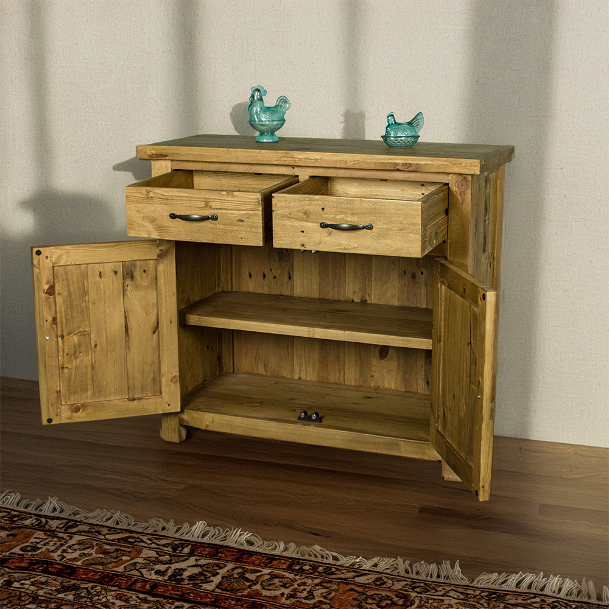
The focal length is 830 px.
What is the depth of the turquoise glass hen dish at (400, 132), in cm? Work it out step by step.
Opposite edges: (381, 136), (419, 136)
Physical size: about 11.2 cm
Apparent size = 419 - 381 = 38 px
Distance = focal length * physical size / apparent size = 830 * 11.2 / 38 = 244.6 cm
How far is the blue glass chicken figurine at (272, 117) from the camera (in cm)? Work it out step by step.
Opposite edges: (261, 85), (261, 142)
Physical size: about 17.9 cm
Apparent size = 142 - 85 = 57 px
Distance = focal length * physical size / apparent size = 830 * 17.9 / 57 = 260.6 cm
